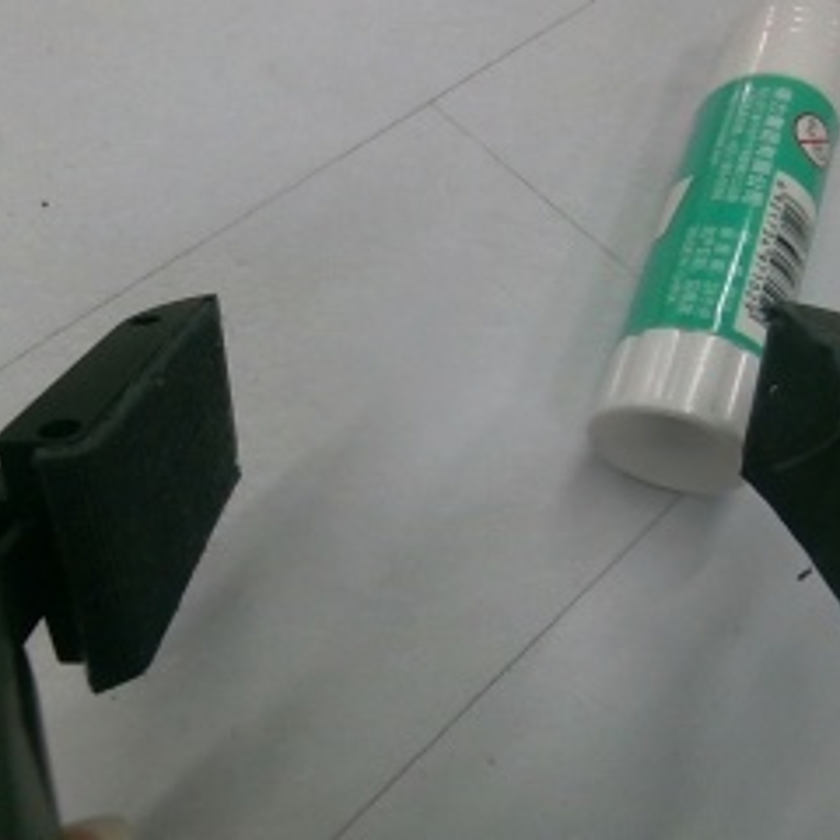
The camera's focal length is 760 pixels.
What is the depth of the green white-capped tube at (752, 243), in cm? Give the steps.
Real size ≈ 2.2 cm
Opposite edges: (664, 216), (804, 260)
Apparent size = √((804 − 664)² + (260 − 216)²) = 147 px
Distance = focal length × real size ÷ apparent size = 760 × 2.2 ÷ 147 = 11.4 cm
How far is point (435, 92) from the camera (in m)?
0.161
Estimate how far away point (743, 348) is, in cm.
10.6
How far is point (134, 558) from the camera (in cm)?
7.6
